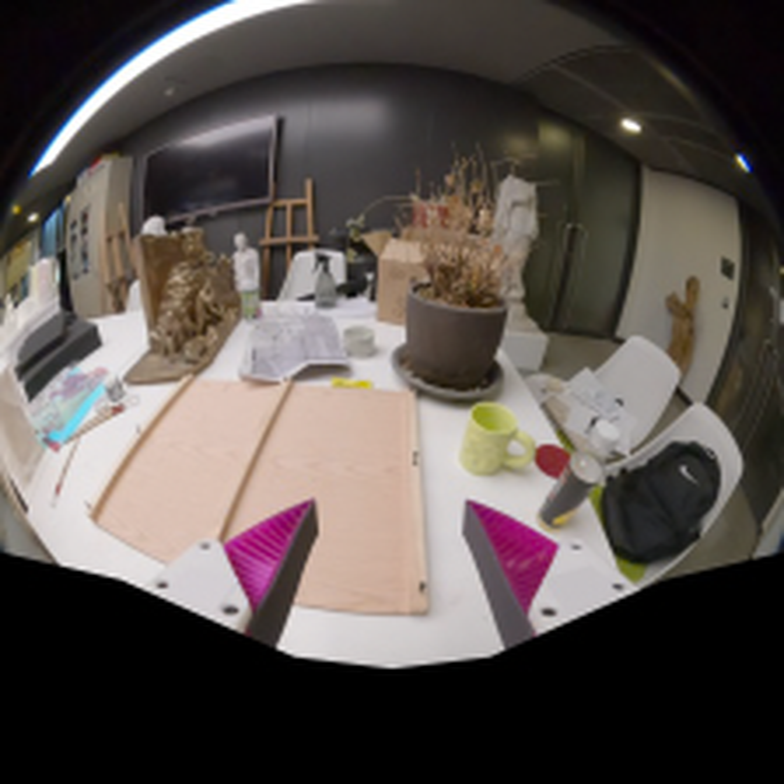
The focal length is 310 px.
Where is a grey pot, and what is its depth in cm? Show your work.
Location: (446, 348)
Opposite edges: (406, 329), (494, 352)
Apparent span = sqrt((494 - 406)^2 + (352 - 329)^2) = 91 px
Actual span: about 19.1 cm
Depth = focal length * actual span / apparent span = 310 * 19.1 / 91 = 65.1 cm
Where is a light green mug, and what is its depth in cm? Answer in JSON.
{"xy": [484, 439], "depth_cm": 43.9}
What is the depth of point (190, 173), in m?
1.654
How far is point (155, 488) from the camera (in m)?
0.374
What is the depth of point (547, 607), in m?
0.062
